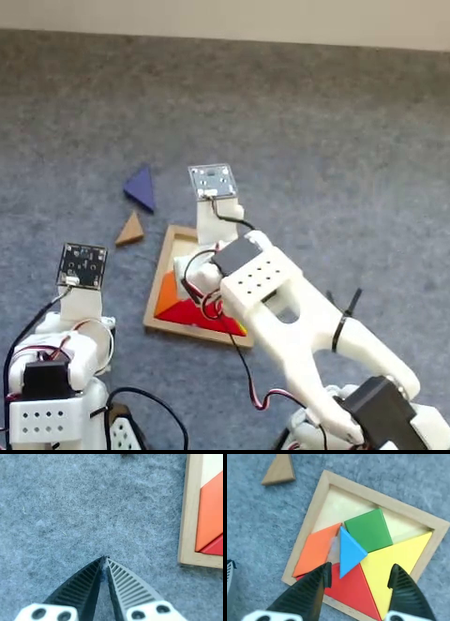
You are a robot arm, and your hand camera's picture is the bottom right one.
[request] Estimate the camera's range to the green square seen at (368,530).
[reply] 14.3 cm
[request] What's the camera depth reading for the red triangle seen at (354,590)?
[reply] 15.2 cm
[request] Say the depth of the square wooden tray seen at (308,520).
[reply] 15.2 cm
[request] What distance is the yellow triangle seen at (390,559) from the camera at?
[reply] 14.4 cm
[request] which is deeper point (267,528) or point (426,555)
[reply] point (267,528)
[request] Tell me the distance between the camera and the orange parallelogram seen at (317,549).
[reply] 15.3 cm
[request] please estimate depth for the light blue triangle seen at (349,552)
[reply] 13.9 cm
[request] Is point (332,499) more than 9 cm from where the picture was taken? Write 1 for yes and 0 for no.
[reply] 1
